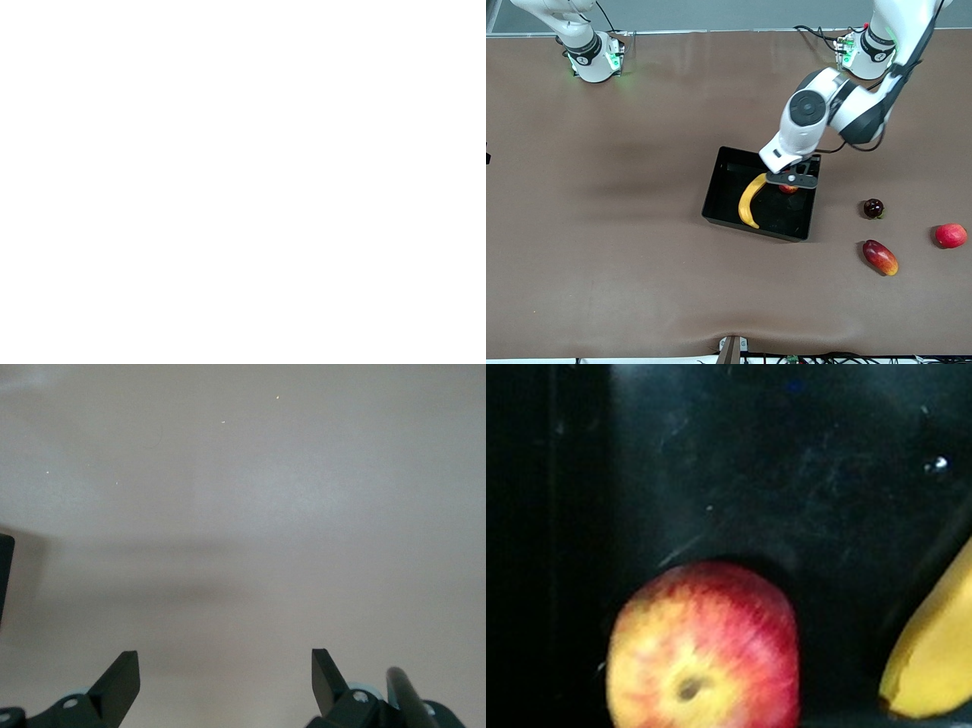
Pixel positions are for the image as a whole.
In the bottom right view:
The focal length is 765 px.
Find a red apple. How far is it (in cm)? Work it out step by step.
Location: (705, 669)
Endpoints: (607, 669), (799, 669)
Apparent size = 799 − 607 = 192 px
Physical size ≈ 6.3 cm
Distance from the camera = focal length × physical size ÷ apparent size = 765 × 6.3 ÷ 192 = 25.1 cm
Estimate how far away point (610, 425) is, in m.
0.296
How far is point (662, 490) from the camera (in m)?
0.300
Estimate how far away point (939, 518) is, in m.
0.295
